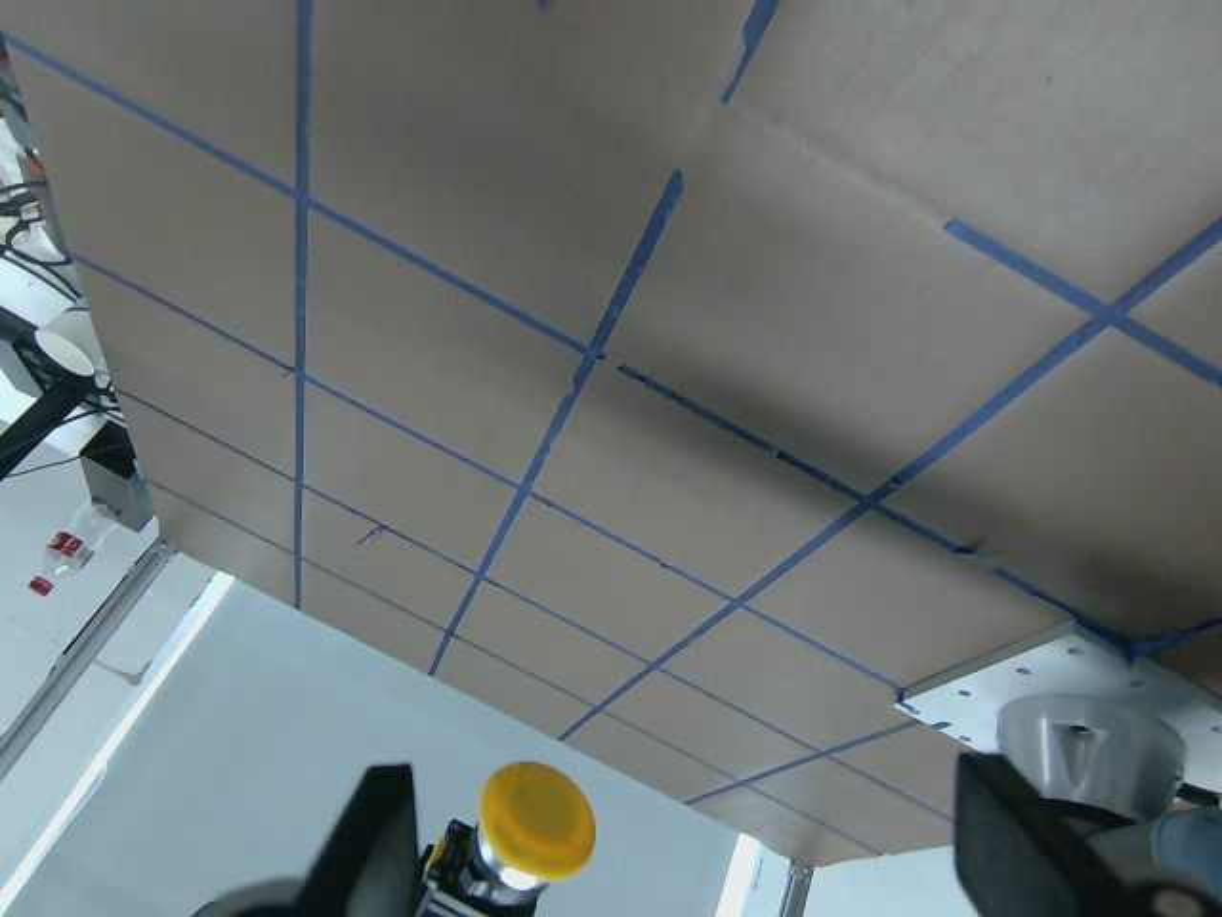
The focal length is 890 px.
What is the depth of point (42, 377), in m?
1.192
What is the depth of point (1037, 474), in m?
0.590
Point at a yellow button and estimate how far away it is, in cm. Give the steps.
Pixel: (537, 820)
Edge pixels: (483, 793), (592, 848)
Span in pixels = sqrt((592 - 483)**2 + (848 - 793)**2) = 122 px
Physical span ~ 4.8 cm
Depth = focal length * physical span / span in pixels = 890 * 4.8 / 122 = 35.0 cm
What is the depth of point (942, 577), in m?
0.720
